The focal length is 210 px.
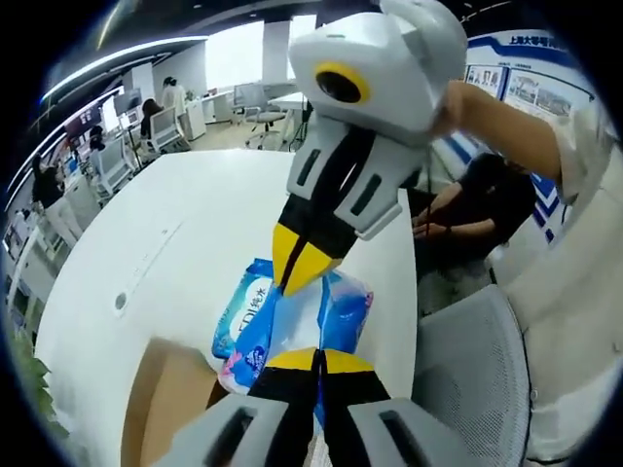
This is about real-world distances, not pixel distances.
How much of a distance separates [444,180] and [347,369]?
1.234 metres

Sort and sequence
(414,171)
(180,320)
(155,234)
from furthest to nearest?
(155,234), (180,320), (414,171)

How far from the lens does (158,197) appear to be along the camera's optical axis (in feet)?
1.675

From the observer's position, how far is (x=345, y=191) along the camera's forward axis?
0.395 feet

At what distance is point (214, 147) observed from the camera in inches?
98.82

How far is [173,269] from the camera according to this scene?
1.147 feet

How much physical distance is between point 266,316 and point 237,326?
0.157 m

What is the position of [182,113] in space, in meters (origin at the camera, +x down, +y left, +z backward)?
(-2.119, 2.086, -1.992)

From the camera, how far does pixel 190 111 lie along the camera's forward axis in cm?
231.6

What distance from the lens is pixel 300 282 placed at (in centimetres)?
13.5

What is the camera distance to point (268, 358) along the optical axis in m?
0.125

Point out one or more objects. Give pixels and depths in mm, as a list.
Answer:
- white table (185, 214): 456 mm

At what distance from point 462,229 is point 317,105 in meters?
0.879

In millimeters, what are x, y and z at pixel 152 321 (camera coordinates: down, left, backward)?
(127, 320, -275)

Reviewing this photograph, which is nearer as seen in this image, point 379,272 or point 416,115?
point 416,115

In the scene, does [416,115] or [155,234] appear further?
[155,234]

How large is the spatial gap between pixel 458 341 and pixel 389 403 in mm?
279

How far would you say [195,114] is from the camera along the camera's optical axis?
247.8 centimetres
